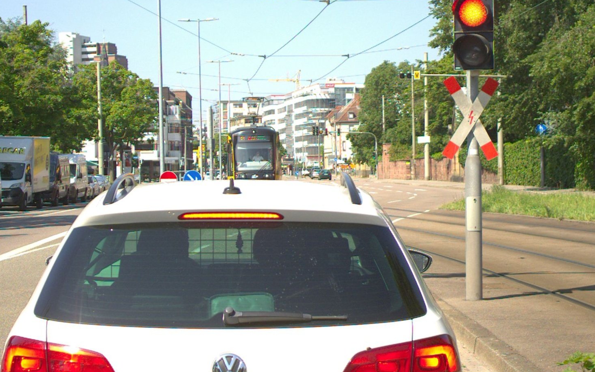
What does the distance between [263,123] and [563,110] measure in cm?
1447

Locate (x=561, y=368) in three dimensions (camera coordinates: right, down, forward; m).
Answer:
(1.77, 1.21, 9.39)

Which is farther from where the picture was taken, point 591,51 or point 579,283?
point 591,51

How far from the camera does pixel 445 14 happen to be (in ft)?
201

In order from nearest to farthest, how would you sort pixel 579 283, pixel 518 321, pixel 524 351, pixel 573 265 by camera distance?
pixel 524 351 < pixel 518 321 < pixel 579 283 < pixel 573 265

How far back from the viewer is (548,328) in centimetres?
1162

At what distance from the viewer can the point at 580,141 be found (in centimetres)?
5663

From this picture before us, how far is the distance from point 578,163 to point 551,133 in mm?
4494

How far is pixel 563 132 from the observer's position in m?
60.7

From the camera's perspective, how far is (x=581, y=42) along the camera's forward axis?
52.5 metres

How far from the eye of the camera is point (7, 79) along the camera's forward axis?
63.2 metres

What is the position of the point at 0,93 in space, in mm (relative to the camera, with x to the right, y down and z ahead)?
(-13945, -4323, 65199)

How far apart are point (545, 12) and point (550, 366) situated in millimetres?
48210

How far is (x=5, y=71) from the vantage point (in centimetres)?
6273

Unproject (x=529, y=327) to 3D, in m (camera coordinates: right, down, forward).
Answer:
(1.92, 1.17, 11.61)

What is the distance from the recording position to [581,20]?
55596 millimetres

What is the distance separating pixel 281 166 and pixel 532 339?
55.8 m

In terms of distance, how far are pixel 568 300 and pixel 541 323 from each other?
223 cm

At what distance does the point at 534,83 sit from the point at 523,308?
49.9m

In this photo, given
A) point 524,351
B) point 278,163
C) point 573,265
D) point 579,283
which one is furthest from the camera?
point 278,163

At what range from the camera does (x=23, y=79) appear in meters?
65.7

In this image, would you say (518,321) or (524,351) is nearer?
(524,351)

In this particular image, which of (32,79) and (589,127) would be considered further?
(32,79)
